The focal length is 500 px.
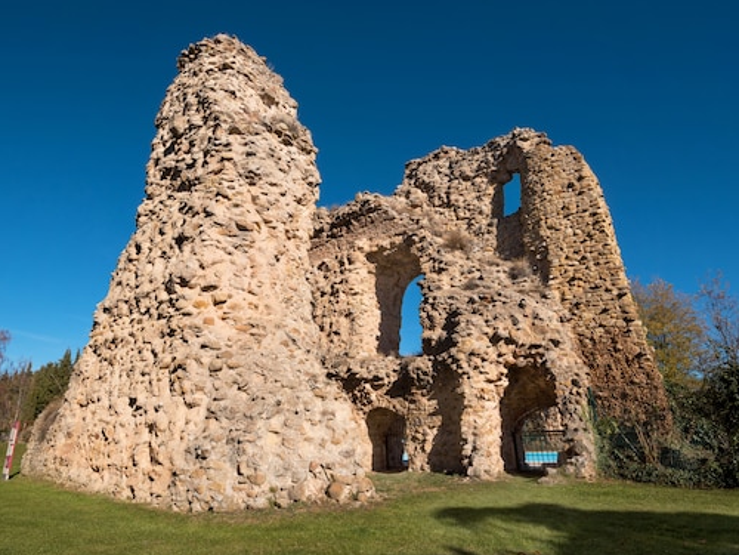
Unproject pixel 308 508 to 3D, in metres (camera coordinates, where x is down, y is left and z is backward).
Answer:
(3.20, 0.85, -6.91)

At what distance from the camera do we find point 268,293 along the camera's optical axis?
31.0ft

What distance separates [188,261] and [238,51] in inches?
241

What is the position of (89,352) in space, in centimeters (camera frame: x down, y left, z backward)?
(164, 610, -1081)

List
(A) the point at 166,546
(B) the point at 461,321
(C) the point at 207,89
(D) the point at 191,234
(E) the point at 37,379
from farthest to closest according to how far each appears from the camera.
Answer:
(E) the point at 37,379 > (B) the point at 461,321 > (C) the point at 207,89 > (D) the point at 191,234 > (A) the point at 166,546

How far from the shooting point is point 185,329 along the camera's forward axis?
28.0ft

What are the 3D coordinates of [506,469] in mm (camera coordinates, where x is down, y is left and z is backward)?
(5535, -3935, -14395)

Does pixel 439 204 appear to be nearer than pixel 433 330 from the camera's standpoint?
No

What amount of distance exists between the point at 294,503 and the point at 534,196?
15.0 meters

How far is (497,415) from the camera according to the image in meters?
12.9

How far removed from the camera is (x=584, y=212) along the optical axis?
17.3 m

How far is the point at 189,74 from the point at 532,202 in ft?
41.0

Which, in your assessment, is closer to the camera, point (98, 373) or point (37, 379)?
point (98, 373)

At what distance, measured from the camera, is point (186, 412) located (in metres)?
7.82

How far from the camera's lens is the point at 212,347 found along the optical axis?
8.32 metres

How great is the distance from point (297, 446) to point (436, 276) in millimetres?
9373

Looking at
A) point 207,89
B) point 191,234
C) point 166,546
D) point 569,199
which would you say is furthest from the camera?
point 569,199

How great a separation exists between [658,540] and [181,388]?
22.9ft

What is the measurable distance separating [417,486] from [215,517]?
17.0 ft

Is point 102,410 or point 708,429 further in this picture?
point 708,429

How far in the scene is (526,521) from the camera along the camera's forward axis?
22.8 ft

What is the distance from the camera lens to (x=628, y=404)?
14.0 meters

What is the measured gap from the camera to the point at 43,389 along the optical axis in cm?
3792
